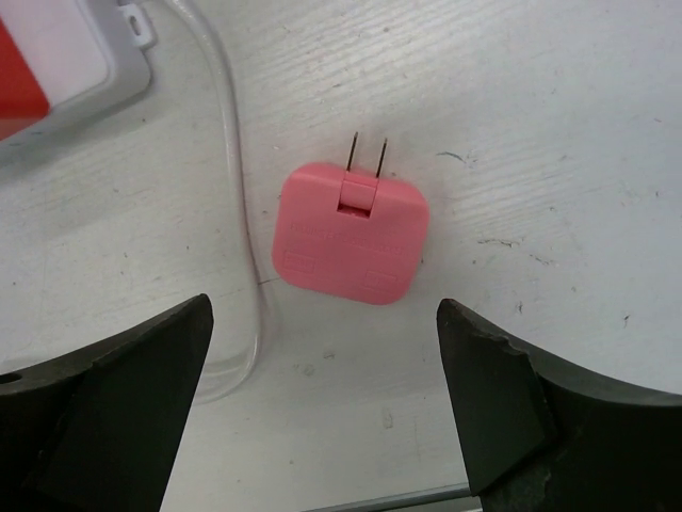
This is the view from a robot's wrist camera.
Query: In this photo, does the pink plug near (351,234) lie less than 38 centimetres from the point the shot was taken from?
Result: yes
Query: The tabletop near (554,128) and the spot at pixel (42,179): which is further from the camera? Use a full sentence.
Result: Ranking the tabletop near (554,128) and the spot at pixel (42,179) by depth, the farther comes out as the spot at pixel (42,179).
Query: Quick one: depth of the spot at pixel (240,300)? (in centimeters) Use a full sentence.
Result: Looking through the camera, the spot at pixel (240,300) is about 21.8 centimetres away.
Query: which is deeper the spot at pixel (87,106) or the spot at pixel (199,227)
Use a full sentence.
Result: Of the two, the spot at pixel (87,106) and the spot at pixel (199,227), the farther is the spot at pixel (199,227).
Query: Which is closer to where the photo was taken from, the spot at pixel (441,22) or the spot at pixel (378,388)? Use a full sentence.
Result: Of the spot at pixel (441,22) and the spot at pixel (378,388), the one in front from the camera's view is the spot at pixel (441,22).
